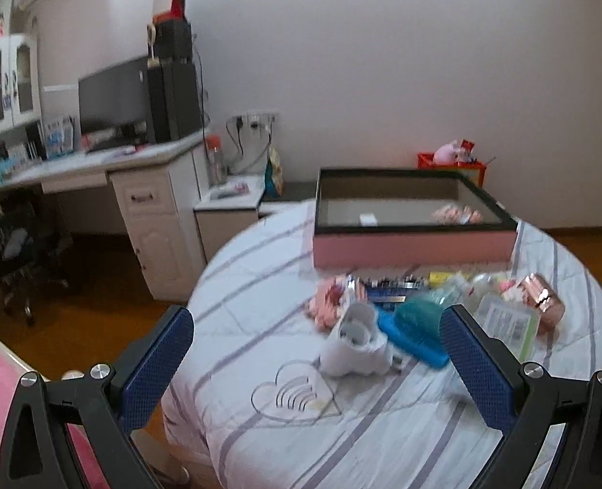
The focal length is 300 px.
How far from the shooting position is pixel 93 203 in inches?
69.79

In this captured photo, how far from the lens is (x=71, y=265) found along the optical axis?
1.653 meters

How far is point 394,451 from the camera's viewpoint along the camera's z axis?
0.164m

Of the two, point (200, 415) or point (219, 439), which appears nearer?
point (219, 439)

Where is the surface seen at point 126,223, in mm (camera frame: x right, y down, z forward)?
(-772, -79, 1151)

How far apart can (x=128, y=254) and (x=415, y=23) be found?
2.207m

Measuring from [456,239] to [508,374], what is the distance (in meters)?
0.310

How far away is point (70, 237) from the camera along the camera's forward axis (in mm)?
1907

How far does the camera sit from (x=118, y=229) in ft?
6.112

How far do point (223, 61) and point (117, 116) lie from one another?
25.31 inches

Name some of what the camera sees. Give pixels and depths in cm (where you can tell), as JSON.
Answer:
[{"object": "white plastic heart-shaped case", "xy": [357, 341]}, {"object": "green label", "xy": [507, 324], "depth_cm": 18.9}, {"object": "rose-gold metal cylinder", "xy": [541, 297], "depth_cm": 22.7}]

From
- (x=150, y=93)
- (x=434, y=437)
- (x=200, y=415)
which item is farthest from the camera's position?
(x=150, y=93)

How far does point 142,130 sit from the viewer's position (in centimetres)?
135.4

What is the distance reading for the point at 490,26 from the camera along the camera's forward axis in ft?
3.392

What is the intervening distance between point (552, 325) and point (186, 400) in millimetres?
367

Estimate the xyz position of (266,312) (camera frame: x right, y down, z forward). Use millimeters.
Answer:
(-36, 71, 302)

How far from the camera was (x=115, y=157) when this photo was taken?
106.5 cm

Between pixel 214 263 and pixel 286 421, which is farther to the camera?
pixel 214 263
